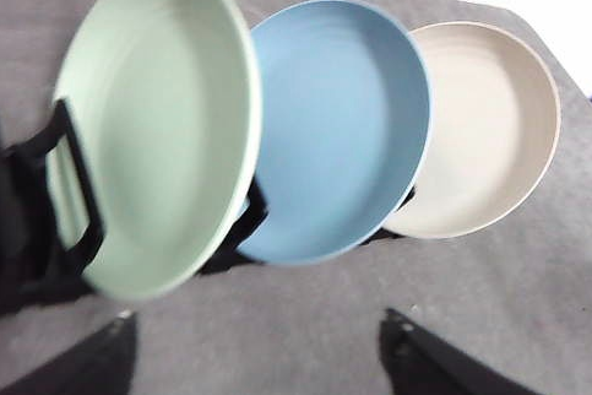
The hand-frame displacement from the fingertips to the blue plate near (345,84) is 64 millimeters right, 18 millimeters up and 317 millimeters forward.
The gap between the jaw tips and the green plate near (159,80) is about 268 millimeters.
